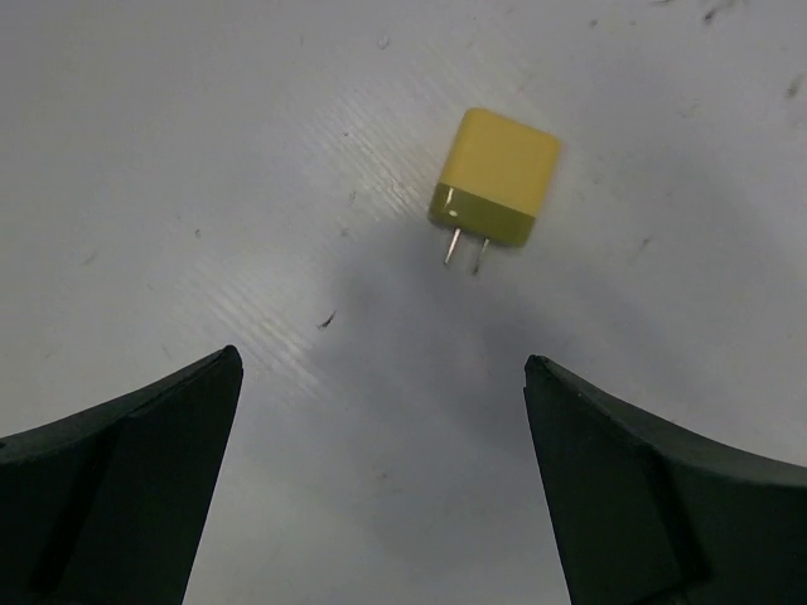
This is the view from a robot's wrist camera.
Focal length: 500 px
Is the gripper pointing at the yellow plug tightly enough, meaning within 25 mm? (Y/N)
N.

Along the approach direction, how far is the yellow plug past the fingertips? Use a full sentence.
The axial distance from the jaws to the yellow plug is 76 mm.

